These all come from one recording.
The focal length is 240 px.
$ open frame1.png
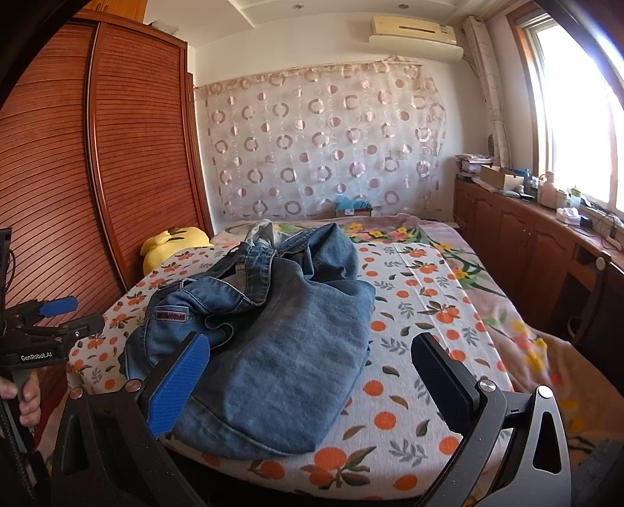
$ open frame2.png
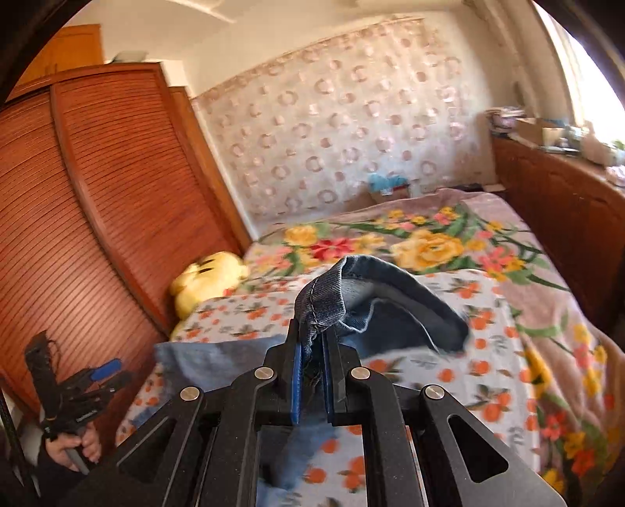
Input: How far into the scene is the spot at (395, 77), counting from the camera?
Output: Roughly 133 centimetres
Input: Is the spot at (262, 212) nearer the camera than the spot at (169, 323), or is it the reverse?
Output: The spot at (169, 323)
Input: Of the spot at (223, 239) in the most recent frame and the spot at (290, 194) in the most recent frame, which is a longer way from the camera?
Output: The spot at (290, 194) in the most recent frame
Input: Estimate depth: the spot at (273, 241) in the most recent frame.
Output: Roughly 135 centimetres
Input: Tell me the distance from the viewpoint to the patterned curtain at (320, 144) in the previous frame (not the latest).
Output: Roughly 188 centimetres
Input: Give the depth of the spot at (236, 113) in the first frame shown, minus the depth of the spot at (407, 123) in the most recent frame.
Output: 29 centimetres
